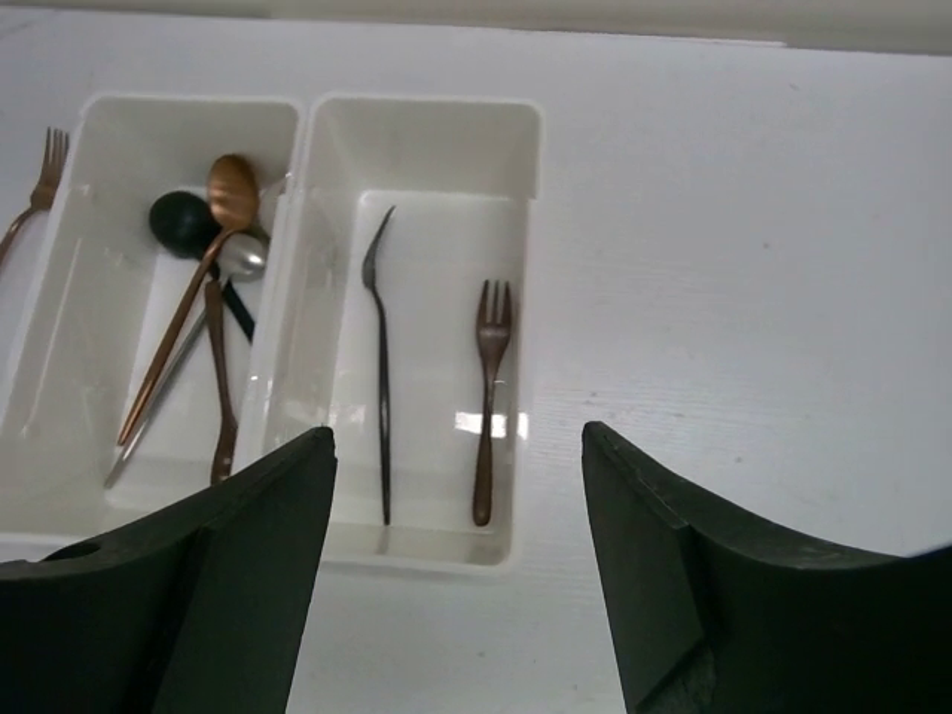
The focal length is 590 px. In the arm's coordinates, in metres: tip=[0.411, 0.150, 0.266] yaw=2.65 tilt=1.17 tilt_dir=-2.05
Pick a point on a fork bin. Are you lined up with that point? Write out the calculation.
Fork bin: at (423, 107)
Going straight down, the gripper lands at: (485, 500)
Offset right in the picture ≈ -0.033 m
Offset up in the picture ≈ 0.226 m
Picture right, in the arm's axes = (cos(yaw), sin(yaw)) = (cos(2.65), sin(2.65)) = (-0.882, 0.472)
Picture up, in the arm's axes = (-sin(yaw), cos(yaw)) = (-0.472, -0.882)
Move = offset right × picture right + offset up × picture up = -0.033 × (-0.882, 0.472) + 0.226 × (-0.472, -0.882) = (-0.078, -0.215) m
Target = tip + move = (0.411, 0.150) + (-0.078, -0.215) = (0.333, -0.065) m
Distance to move = √((-0.078)² + (-0.215)²) = 0.229 m
Lined up (within 0.02 m)? 0.229 ≥ 0.02, so no
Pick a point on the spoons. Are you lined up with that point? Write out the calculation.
Spoons: at (213, 287)
Going straight down, the gripper lands at: (485, 500)
Offset right in the picture ≈ -0.186 m
Offset up in the picture ≈ 0.144 m
Picture right, in the arm's axes = (cos(yaw), sin(yaw)) = (cos(2.65), sin(2.65)) = (-0.882, 0.472)
Picture up, in the arm's axes = (-sin(yaw), cos(yaw)) = (-0.472, -0.882)
Move = offset right × picture right + offset up × picture up = -0.186 × (-0.882, 0.472) + 0.144 × (-0.472, -0.882) = (0.096, -0.215) m
Target = tip + move = (0.411, 0.150) + (0.096, -0.215) = (0.507, -0.065) m
Distance to move = √(0.096² + (-0.215)²) = 0.235 m
Lined up (within 0.02 m)? 0.235 ≥ 0.02, so no
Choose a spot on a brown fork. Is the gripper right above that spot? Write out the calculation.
Brown fork: at (488, 402)
Going straight down, the gripper lands at: (485, 500)
Offset right in the picture ≈ 0.004 m
Offset up in the picture ≈ 0.063 m
Picture right, in the arm's axes = (cos(yaw), sin(yaw)) = (cos(2.65), sin(2.65)) = (-0.882, 0.472)
Picture up, in the arm's axes = (-sin(yaw), cos(yaw)) = (-0.472, -0.882)
Move = offset right × picture right + offset up × picture up = 0.004 × (-0.882, 0.472) + 0.063 × (-0.472, -0.882) = (-0.033, -0.054) m
Target = tip + move = (0.411, 0.150) + (-0.033, -0.054) = (0.378, 0.096) m
Distance to move = √((-0.033)² + (-0.054)²) = 0.063 m
Lined up (within 0.02 m)? 0.063 ≥ 0.02, so no
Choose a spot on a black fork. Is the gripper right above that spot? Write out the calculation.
Black fork: at (381, 357)
Going straight down, the gripper lands at: (485, 500)
Offset right in the picture ≈ -0.069 m
Offset up in the picture ≈ 0.095 m
Picture right, in the arm's axes = (cos(yaw), sin(yaw)) = (cos(2.65), sin(2.65)) = (-0.882, 0.472)
Picture up, in the arm's axes = (-sin(yaw), cos(yaw)) = (-0.472, -0.882)
Move = offset right × picture right + offset up × picture up = -0.069 × (-0.882, 0.472) + 0.095 × (-0.472, -0.882) = (0.016, -0.116) m
Target = tip + move = (0.411, 0.150) + (0.016, -0.116) = (0.427, 0.034) m
Distance to move = √(0.016² + (-0.116)²) = 0.117 m
Lined up (within 0.02 m)? 0.117 ≥ 0.02, so no
